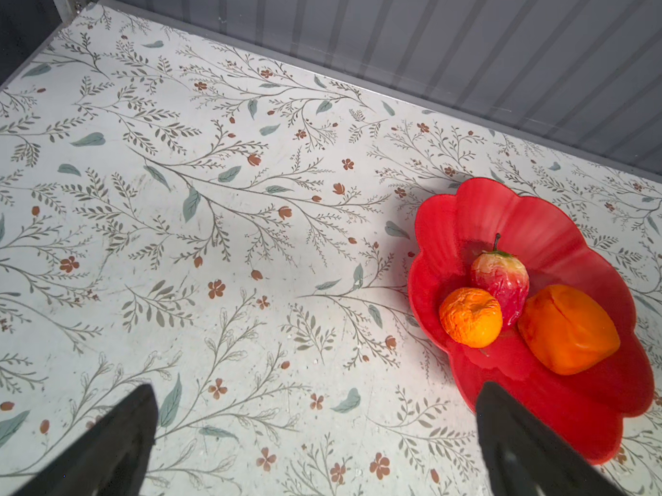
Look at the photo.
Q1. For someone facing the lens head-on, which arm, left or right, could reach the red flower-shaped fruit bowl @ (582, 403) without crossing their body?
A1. left

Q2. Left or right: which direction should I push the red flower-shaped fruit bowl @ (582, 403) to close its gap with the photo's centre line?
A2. left

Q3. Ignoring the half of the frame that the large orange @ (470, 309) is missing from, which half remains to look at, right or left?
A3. right

